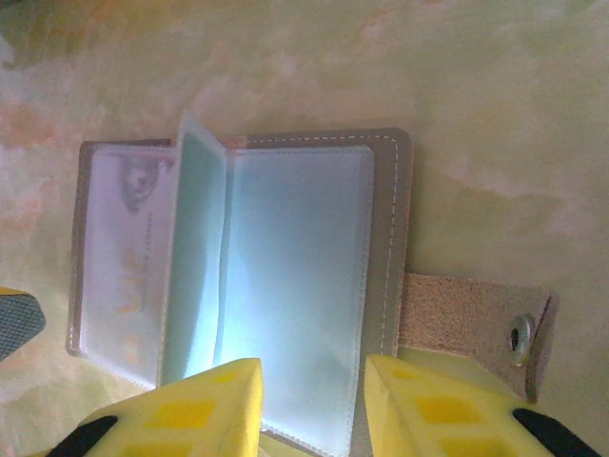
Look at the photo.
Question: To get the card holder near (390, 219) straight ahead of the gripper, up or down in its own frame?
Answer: up

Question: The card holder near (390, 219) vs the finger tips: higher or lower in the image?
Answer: higher

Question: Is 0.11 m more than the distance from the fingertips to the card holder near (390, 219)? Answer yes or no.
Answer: yes

